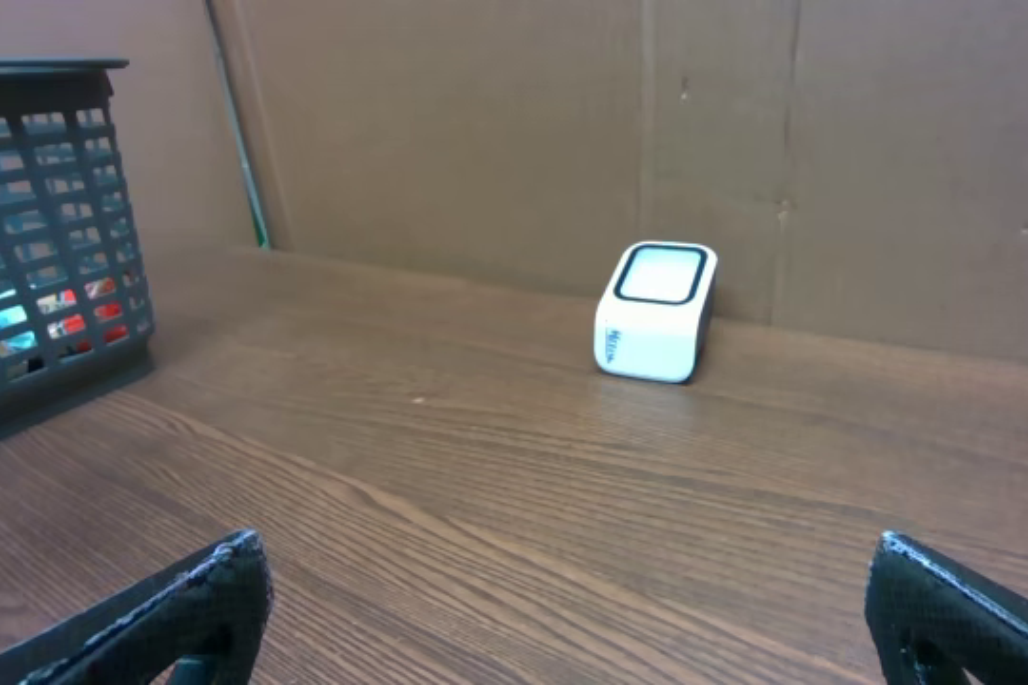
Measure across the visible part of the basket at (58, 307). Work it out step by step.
Physical size ≈ 26.7 cm
Edges: (58, 59), (58, 389)
Apparent size = 389 − 59 = 330 px
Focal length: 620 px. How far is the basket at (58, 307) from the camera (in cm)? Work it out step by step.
Depth = focal length × physical size ÷ apparent size = 620 × 26.7 ÷ 330 = 50.2 cm
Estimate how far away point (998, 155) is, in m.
0.487
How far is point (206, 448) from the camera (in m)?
0.476
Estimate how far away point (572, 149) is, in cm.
68.0
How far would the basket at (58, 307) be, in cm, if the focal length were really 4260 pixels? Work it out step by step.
Depth = focal length × physical size ÷ apparent size = 4260 × 26.7 ÷ 330 = 344.7 cm
